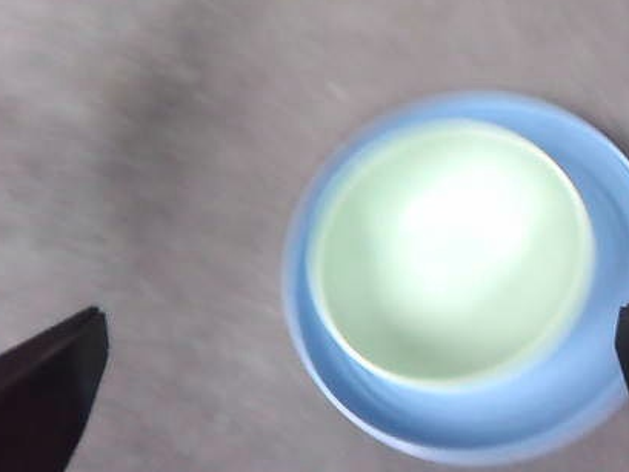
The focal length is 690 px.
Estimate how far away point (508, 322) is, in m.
0.365
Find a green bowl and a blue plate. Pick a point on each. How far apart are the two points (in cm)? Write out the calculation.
Green bowl: at (454, 252), depth ≈ 39.8 cm
Blue plate: at (619, 199), depth ≈ 36.9 cm
Offset across the image ≈ 9.0 cm
Depth offset = 39.8 − 36.9 = 2.9 cm
Total distance = √(offset across the image² + depth offset²) = √(9.0² + 2.9²) = 9.5 cm
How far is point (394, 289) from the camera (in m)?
0.396
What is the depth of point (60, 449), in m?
0.108
